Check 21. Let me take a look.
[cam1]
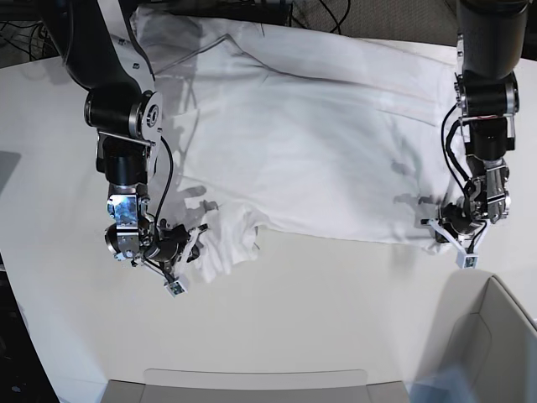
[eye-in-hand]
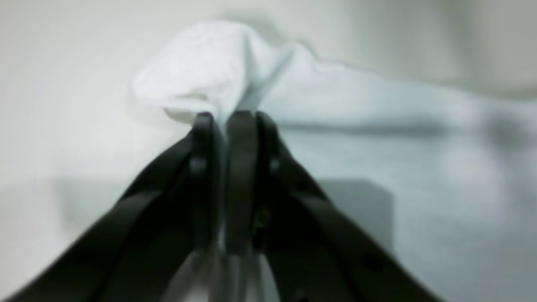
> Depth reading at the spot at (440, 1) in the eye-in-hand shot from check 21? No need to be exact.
161 millimeters
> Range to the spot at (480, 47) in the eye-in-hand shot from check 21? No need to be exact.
162 millimeters
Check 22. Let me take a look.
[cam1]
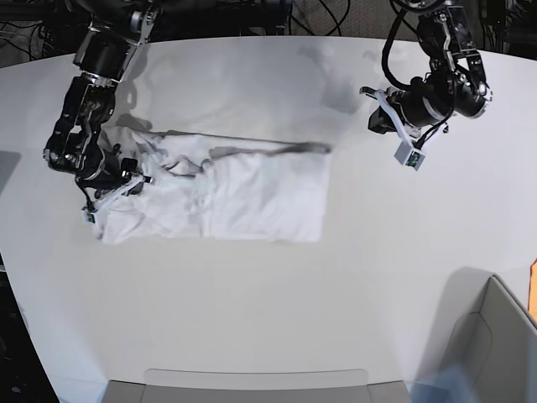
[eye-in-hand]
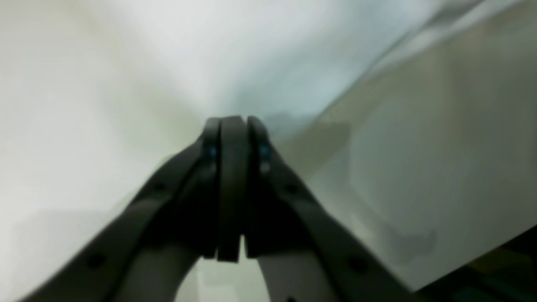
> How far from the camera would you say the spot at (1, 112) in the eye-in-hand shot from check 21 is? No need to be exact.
140 millimeters
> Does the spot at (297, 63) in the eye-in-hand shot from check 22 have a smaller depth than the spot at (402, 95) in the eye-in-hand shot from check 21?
no
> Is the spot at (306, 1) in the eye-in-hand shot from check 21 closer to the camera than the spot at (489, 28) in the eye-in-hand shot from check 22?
yes
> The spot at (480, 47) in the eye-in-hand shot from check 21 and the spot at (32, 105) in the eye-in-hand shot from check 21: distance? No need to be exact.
210 millimeters
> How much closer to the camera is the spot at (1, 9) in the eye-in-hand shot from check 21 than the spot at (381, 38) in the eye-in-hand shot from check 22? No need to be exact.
60 millimeters
